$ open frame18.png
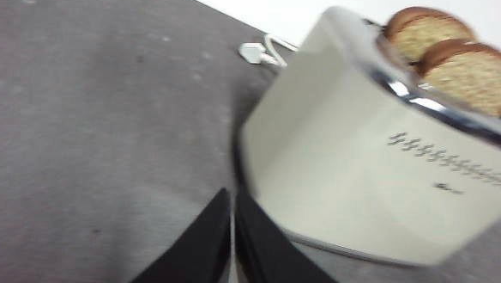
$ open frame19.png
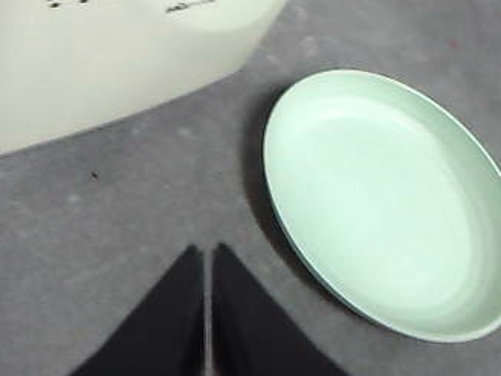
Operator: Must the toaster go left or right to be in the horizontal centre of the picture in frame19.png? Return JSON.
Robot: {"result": "right"}
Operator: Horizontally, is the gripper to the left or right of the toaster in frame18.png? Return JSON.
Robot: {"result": "left"}
